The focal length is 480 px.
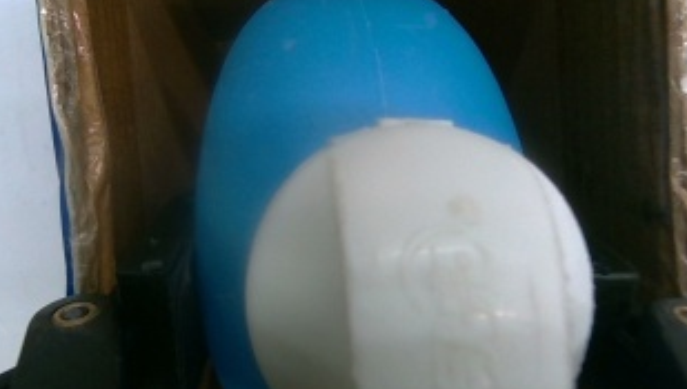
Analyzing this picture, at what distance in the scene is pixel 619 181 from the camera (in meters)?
0.092

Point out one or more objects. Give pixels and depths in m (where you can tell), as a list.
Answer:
- white cap (423,290): 0.056 m
- open cardboard box (72,145): 0.071 m
- blue bottle (334,112)

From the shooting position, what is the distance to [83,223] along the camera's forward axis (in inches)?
2.88

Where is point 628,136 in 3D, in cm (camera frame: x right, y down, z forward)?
(4.9, -1.0, 8.8)

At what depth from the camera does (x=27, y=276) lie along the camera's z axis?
23.2 cm

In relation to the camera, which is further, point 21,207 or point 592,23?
point 21,207

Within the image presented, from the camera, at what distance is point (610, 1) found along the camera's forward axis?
8.9 centimetres

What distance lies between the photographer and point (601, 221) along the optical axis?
0.271ft

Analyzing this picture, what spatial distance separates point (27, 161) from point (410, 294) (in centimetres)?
24.2

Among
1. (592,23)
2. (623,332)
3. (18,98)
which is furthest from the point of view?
(18,98)

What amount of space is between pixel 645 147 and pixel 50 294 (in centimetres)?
25.5

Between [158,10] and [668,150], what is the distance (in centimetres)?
11.3

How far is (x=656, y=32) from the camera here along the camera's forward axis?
3.14 inches

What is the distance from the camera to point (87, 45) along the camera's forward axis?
0.236 feet

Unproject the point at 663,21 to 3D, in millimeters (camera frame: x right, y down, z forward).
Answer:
(50, -27, 79)

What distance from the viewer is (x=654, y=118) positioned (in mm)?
81

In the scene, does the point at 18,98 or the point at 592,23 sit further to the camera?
the point at 18,98

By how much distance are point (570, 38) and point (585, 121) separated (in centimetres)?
1.8
